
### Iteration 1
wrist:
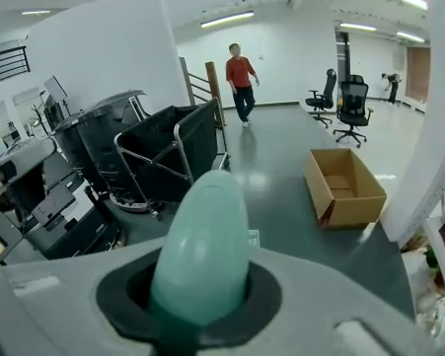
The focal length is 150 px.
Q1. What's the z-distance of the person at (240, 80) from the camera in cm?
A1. 230


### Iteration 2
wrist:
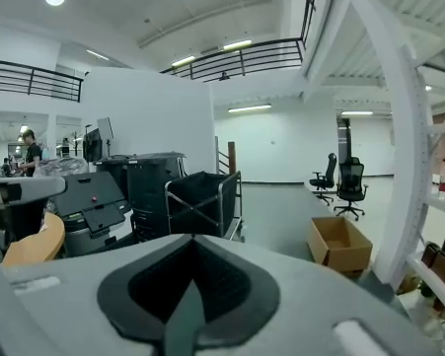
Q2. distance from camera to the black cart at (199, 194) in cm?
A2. 118

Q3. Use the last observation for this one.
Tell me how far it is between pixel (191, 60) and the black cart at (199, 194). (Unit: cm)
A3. 398

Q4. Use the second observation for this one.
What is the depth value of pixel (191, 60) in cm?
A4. 328

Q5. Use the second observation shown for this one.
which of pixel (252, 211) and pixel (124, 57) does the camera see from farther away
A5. pixel (124, 57)

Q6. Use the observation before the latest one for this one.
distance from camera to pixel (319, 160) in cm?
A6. 126

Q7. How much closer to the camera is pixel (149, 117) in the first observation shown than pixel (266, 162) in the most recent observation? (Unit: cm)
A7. 337

